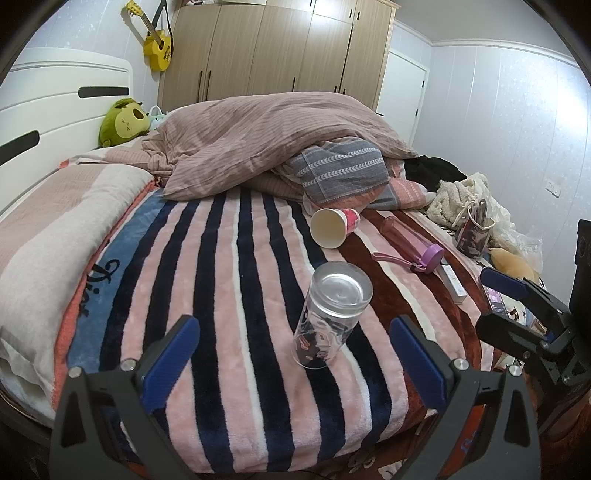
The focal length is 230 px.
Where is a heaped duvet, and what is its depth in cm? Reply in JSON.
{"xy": [259, 140], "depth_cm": 57.7}
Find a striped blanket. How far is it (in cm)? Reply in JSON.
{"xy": [222, 295], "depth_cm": 31.8}
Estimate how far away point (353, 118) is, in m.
0.68
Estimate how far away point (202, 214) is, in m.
0.50
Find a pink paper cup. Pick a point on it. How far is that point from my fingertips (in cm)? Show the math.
Where the fingertips would meet: at (293, 309), depth ~ 13.1 cm
Pink paper cup: at (334, 226), depth ~ 44.1 cm
Ahead = object depth - fingertip depth = 44.1 - 13.1 = 31.0 cm
Right of the fingertips ~ 8.0 cm
Down from the fingertips ~ -8.1 cm
Total distance = sqrt(ahead**2 + right**2 + down**2) = sqrt(31.0**2 + 8.0**2 + (-8.1)**2) = 33.0 cm
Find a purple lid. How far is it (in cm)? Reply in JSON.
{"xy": [429, 258], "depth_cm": 42.1}
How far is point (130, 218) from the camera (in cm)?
42.6
